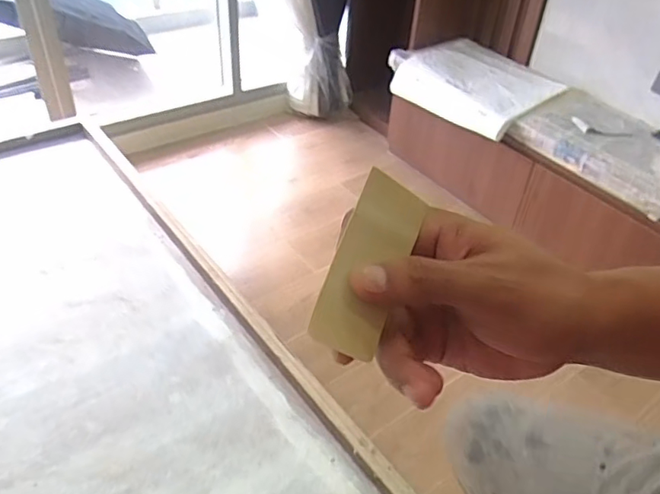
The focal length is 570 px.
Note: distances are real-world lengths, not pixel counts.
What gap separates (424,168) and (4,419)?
173.9 cm

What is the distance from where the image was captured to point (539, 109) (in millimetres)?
2006

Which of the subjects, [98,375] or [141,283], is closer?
[98,375]

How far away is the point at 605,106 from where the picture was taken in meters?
1.994

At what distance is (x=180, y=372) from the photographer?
1277 millimetres

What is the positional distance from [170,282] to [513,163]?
1252 mm

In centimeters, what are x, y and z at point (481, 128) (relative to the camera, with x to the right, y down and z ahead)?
(55.4, -43.6, 205.9)

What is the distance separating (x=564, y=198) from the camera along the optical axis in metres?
1.895

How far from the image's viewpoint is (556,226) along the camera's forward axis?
196.8cm

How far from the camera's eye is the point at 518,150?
6.509ft

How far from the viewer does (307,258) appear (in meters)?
2.183

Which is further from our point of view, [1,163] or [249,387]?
[1,163]

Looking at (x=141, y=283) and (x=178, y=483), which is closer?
(x=178, y=483)

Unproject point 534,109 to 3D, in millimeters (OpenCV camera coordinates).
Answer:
(729, -491, 2005)

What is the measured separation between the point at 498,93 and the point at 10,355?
175.3cm

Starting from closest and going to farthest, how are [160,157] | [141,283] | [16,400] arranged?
[16,400]
[141,283]
[160,157]

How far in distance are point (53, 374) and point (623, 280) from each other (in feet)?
4.095

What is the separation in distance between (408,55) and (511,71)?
0.433m

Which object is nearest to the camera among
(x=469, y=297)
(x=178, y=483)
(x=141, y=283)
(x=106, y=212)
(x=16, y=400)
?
(x=469, y=297)

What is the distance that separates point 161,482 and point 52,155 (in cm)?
130.8

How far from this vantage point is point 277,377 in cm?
126.2

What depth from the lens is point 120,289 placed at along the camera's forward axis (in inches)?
57.82

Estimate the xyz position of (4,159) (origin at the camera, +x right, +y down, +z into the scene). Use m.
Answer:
(-1.052, -0.283, 1.895)
